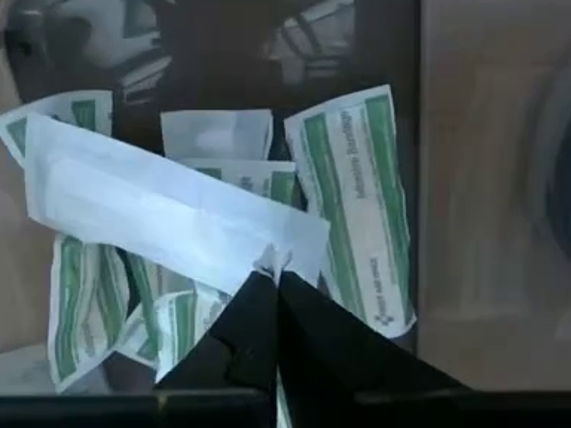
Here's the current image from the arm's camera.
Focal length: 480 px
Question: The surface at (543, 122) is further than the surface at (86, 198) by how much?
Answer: 0.043m

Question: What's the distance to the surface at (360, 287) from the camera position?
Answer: 0.174m

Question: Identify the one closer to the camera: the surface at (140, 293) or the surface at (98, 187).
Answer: the surface at (98, 187)

